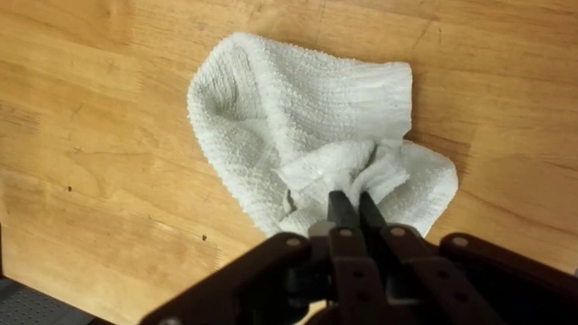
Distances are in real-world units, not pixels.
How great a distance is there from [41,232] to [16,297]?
37.65 inches

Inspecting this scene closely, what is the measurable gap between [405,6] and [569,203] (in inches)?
7.25

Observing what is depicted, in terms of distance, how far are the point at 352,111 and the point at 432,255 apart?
0.15 meters

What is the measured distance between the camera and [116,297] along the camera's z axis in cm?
41.3

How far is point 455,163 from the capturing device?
286 millimetres

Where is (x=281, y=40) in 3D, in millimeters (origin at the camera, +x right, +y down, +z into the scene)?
(-6, -96, 296)

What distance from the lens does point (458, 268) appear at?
0.11 metres

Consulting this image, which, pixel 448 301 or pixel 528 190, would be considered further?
pixel 528 190

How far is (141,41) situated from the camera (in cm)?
32.8

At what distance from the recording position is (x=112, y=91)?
1.143ft

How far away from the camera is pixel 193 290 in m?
0.10

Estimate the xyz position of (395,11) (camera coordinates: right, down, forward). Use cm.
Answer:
(7.6, -10.8, 27.0)

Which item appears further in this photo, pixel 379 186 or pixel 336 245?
pixel 379 186

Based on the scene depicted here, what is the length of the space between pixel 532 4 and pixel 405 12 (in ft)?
0.26

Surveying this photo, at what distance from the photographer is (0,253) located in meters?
0.45

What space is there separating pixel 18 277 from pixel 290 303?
473mm

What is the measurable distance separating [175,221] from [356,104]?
8.49 inches

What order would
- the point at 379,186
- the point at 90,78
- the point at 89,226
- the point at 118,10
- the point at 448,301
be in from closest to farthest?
the point at 448,301, the point at 379,186, the point at 118,10, the point at 90,78, the point at 89,226

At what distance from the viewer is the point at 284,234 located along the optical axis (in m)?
0.12

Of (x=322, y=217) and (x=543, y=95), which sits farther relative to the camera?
(x=543, y=95)

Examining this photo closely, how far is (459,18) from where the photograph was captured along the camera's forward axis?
0.26 meters

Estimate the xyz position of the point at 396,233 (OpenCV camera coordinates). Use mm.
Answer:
(36, 24, 128)

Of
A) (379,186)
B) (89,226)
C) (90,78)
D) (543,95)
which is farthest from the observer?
(89,226)
